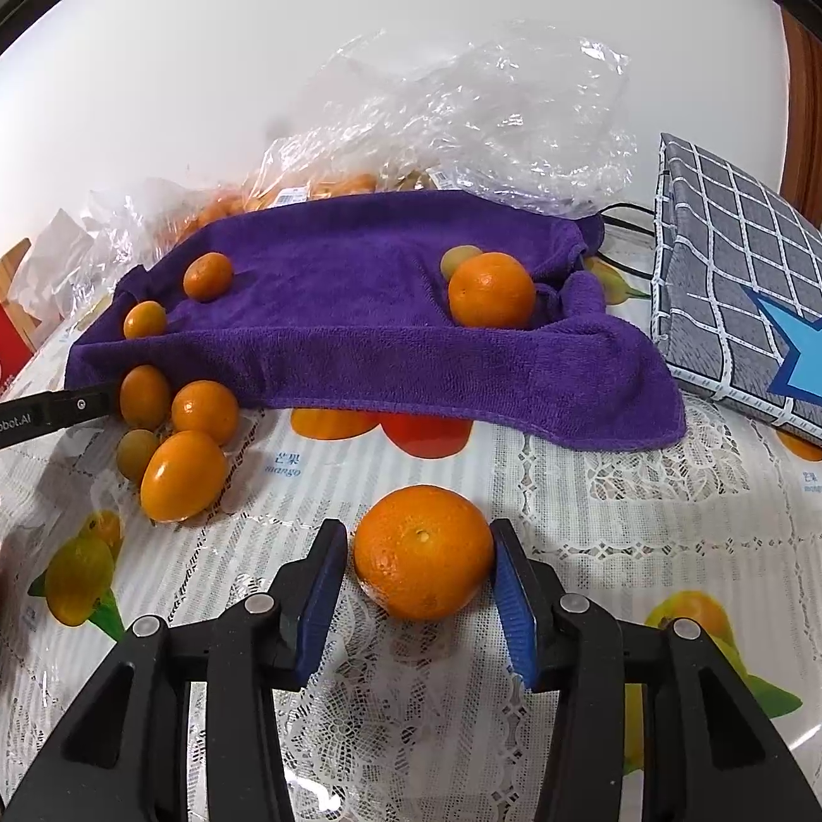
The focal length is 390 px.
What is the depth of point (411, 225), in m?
0.29
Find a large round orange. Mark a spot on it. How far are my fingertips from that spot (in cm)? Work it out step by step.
Where the fingertips would meet: pixel (419, 537), depth ≈ 12.9 cm
Large round orange: pixel (423, 552), depth ≈ 9.3 cm
Forward = object depth − fingertip depth = 9.3 − 12.9 = -3.6 cm
Right of the fingertips ≈ 0.1 cm
Down from the fingertips ≈ -0.6 cm
Total distance = √(forward² + right² + down²) = √((-3.6)² + 0.1² + (-0.6)²) = 3.7 cm
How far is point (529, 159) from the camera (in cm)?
25.7
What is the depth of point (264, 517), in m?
0.14
